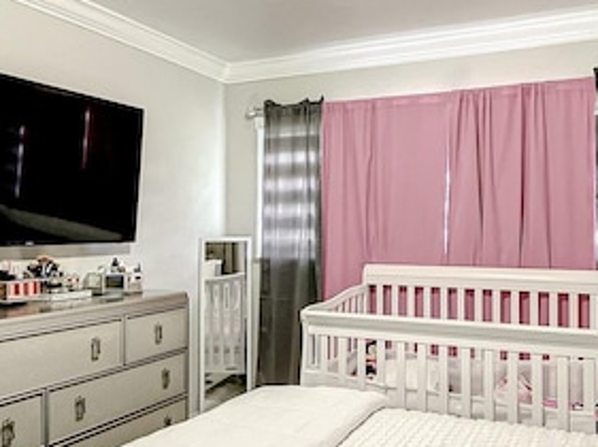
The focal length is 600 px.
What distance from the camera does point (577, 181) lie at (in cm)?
308

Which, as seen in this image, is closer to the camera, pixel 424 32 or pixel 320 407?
pixel 320 407

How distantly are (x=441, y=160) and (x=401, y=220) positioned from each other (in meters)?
0.43

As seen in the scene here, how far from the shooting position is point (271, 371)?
3.90 metres

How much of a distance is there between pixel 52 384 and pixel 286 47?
92.5 inches

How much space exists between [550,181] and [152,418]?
2.37 metres

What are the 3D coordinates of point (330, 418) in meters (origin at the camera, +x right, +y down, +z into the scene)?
(0.11, 0.61, 1.89)

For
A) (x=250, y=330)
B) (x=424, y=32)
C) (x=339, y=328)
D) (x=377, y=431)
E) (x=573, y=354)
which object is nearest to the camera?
(x=377, y=431)

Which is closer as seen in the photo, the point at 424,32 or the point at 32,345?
the point at 32,345

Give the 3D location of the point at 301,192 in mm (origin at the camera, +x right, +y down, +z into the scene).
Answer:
(32, -199, 3864)

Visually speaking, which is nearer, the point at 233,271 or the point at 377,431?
the point at 377,431

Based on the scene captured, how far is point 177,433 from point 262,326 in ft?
6.92

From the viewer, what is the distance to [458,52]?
11.3 feet

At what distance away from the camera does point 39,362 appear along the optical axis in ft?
7.84

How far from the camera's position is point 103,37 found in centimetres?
332

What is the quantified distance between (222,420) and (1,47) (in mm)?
2006

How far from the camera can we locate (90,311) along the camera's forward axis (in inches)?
103

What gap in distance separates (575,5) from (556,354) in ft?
5.79

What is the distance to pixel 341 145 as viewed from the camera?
3.74 m

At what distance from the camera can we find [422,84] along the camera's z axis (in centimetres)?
356

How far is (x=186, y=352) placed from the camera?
3186mm

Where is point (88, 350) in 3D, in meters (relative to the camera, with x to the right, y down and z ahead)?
(-0.87, 0.53, 2.59)

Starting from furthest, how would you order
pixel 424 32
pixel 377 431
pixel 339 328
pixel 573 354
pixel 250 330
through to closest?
pixel 250 330, pixel 424 32, pixel 339 328, pixel 573 354, pixel 377 431
